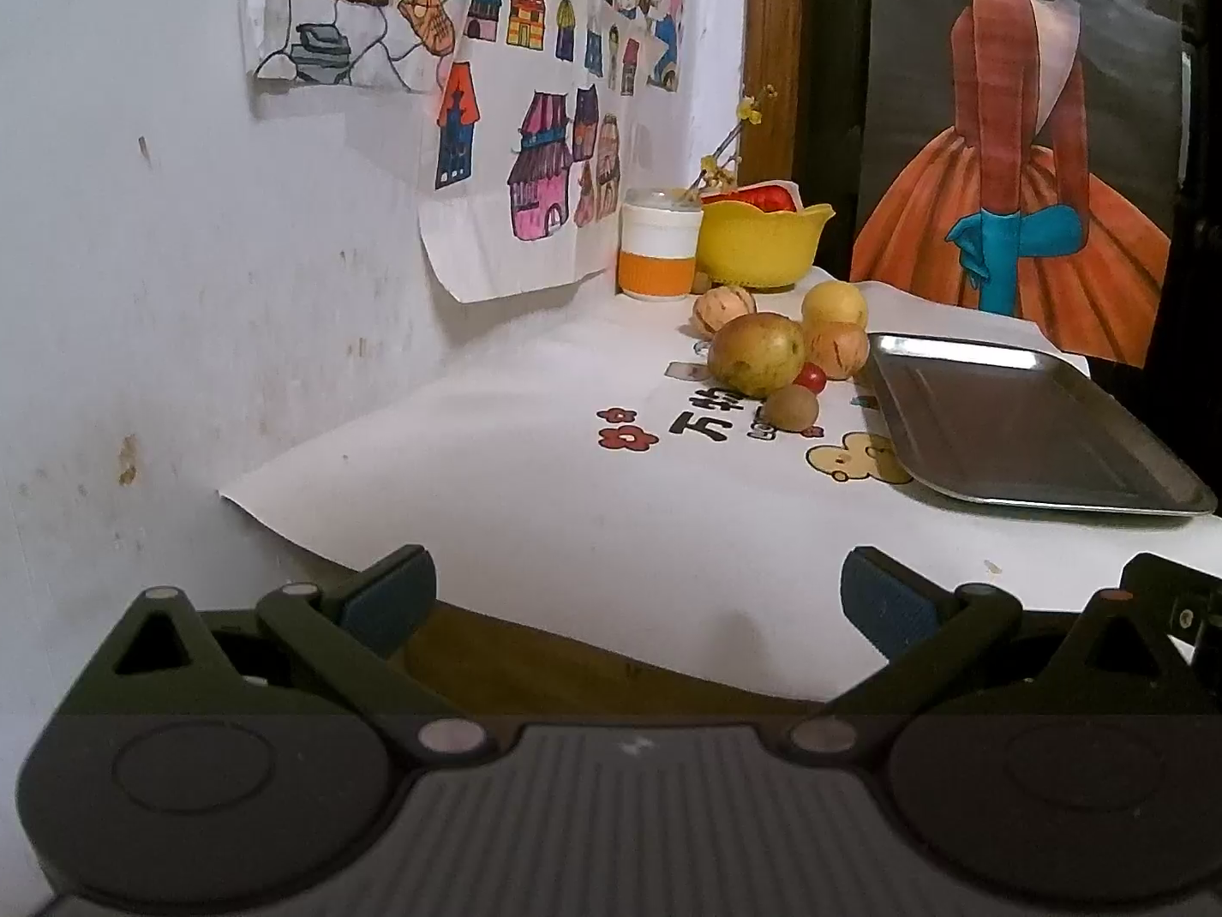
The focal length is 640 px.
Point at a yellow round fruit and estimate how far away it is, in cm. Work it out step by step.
Pixel: (835, 300)
Opposite edges: (803, 299), (866, 306)
Size in pixels = √((866 − 803)² + (306 − 299)²) = 63 px
Actual size ≈ 5.3 cm
Depth = focal length × actual size ÷ size in pixels = 640 × 5.3 ÷ 63 = 53.8 cm
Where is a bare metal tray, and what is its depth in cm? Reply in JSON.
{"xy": [986, 423], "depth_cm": 37.4}
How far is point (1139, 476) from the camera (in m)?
0.298
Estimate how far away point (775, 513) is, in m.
0.261
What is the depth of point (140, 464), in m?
0.193
